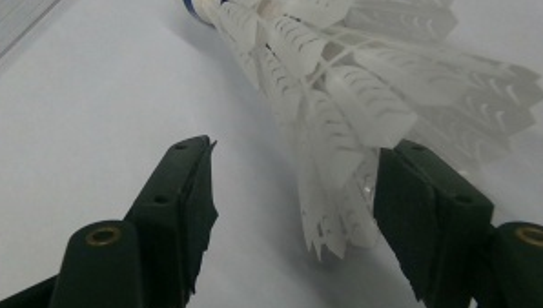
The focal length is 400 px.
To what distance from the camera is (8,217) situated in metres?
0.152

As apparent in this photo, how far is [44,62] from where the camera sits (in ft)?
0.586

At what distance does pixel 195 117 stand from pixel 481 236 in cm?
11.0

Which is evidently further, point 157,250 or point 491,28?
point 491,28

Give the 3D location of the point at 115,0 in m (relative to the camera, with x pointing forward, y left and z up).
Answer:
(0.185, 0.073, 0.072)

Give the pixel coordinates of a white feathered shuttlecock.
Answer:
(352, 57)

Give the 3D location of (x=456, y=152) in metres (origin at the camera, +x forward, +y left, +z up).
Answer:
(0.122, -0.057, 0.001)

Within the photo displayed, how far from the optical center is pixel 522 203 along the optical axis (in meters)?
0.120

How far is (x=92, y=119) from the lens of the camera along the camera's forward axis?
162 millimetres

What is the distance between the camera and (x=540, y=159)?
12.4 centimetres

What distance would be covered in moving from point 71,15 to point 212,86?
0.087m

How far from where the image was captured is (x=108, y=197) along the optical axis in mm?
146

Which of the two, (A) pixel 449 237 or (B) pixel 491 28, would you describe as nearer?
(A) pixel 449 237

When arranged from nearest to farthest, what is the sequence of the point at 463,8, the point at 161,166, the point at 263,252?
the point at 161,166
the point at 263,252
the point at 463,8

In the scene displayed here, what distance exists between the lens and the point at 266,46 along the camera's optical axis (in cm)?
11.0

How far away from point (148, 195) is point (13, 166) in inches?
4.69

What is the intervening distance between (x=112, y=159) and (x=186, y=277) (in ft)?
0.308

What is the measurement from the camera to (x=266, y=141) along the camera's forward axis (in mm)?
143
